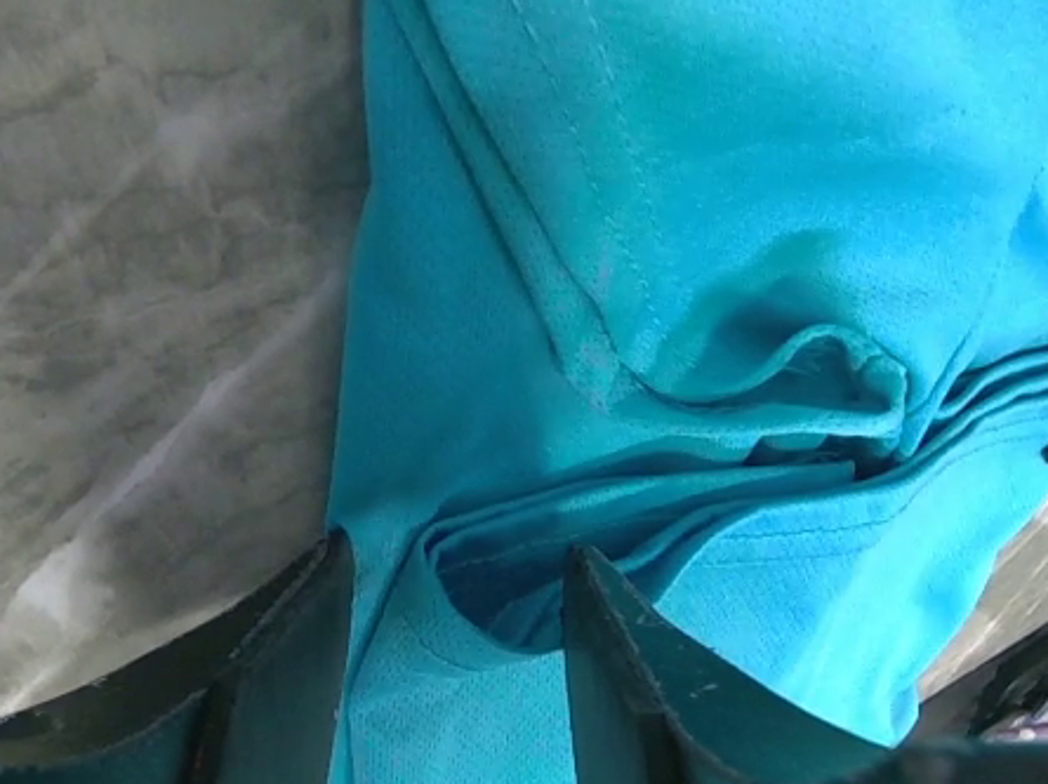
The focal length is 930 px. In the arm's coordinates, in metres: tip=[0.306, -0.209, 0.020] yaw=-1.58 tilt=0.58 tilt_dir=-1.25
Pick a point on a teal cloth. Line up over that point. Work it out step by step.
Teal cloth: at (773, 187)
Going straight down, the gripper lands at: (454, 562)
Gap right in the picture: about 0.052 m
Gap up in the picture: about 0.054 m
Picture right, in the arm's axes = (cos(yaw), sin(yaw)) = (cos(-1.58), sin(-1.58)) = (-0.009, -1.000)
Picture up, in the arm's axes = (-sin(yaw), cos(yaw)) = (1.000, -0.009)
Move = gap right * picture right + gap up * picture up = 0.052 * (-0.009, -1.000) + 0.054 * (1.000, -0.009) = (0.054, -0.052) m
New position = tip + move = (0.306, -0.209) + (0.054, -0.052) = (0.360, -0.261) m
Distance to move = sqrt(0.054^2 + (-0.052)^2) = 0.075 m
Lined up to begin with (within 0.02 m)? 0.075 >= 0.02, so no
